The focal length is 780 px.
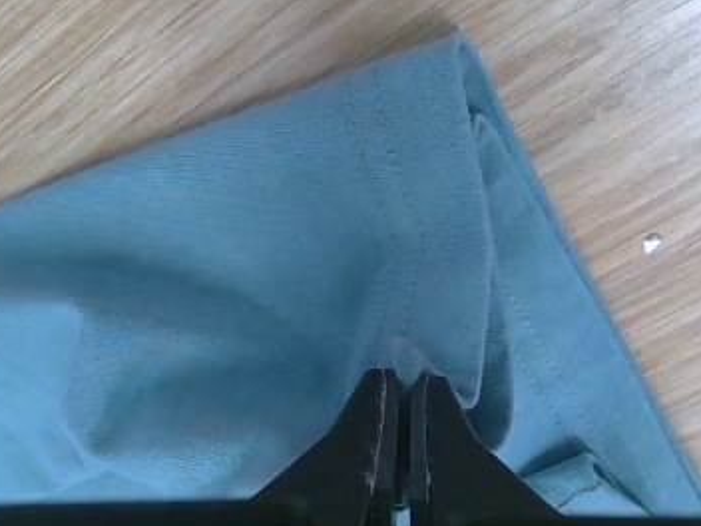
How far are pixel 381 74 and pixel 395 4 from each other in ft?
0.05

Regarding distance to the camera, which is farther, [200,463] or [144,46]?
[200,463]

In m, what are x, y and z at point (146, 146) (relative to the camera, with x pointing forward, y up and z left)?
(0.179, 0.026, 0.045)

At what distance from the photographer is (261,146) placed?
171 mm

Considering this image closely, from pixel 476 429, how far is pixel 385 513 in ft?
0.37

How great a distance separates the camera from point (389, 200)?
0.17 metres

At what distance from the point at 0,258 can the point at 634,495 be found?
0.553 ft

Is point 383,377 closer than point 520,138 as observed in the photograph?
Yes

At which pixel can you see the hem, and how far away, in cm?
[413,230], 17.1 cm

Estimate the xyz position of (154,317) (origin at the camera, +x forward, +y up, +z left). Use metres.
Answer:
(0.189, -0.013, 0.046)

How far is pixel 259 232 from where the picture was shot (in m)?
0.18

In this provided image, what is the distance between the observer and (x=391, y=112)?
0.16 meters

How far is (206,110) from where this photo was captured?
0.17m

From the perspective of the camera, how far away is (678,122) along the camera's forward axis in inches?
6.28

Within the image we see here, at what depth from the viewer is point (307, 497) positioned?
8.5cm

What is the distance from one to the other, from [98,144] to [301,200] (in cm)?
4.8

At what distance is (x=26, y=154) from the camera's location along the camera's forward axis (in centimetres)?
18.6

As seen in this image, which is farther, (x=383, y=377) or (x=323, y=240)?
(x=323, y=240)
